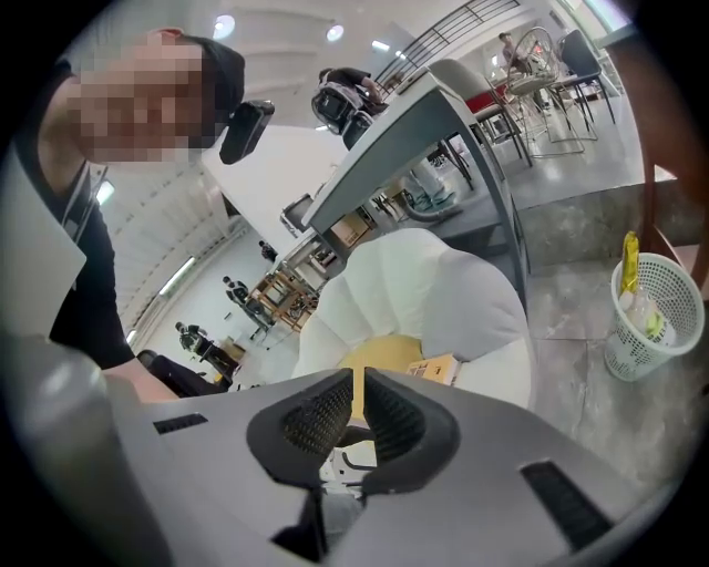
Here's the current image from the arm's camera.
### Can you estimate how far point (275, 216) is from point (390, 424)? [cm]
305.7 centimetres

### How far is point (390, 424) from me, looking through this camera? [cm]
7.4 centimetres

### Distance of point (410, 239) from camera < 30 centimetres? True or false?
false

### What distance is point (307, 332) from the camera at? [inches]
34.0 inches

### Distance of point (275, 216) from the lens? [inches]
100.2 inches

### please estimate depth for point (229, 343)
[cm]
378.4 centimetres

